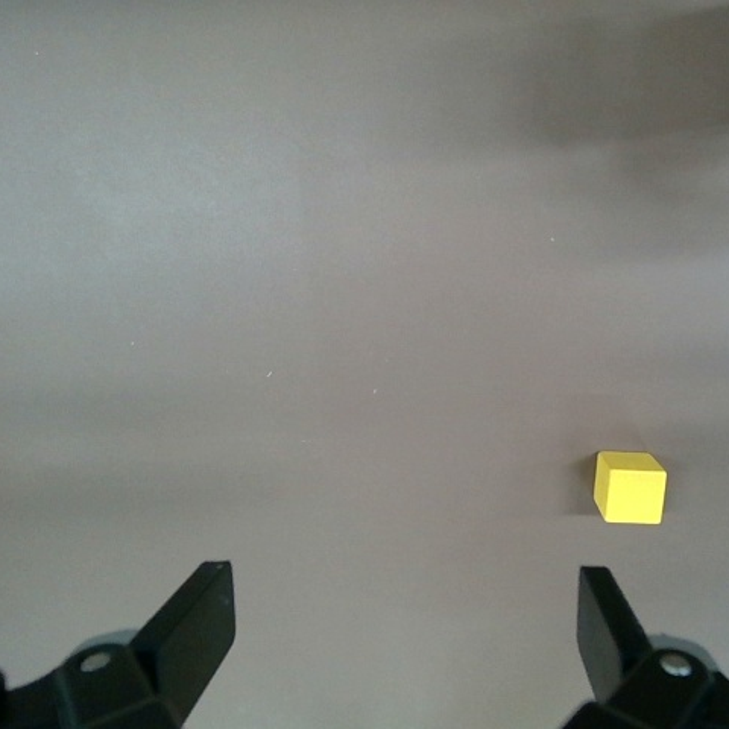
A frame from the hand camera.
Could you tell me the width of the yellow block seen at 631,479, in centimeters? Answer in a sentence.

The yellow block seen at 631,479 is roughly 6.0 cm across.

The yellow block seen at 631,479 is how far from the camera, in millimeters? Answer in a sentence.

In camera coordinates, the yellow block seen at 631,479 has a depth of 507 mm.

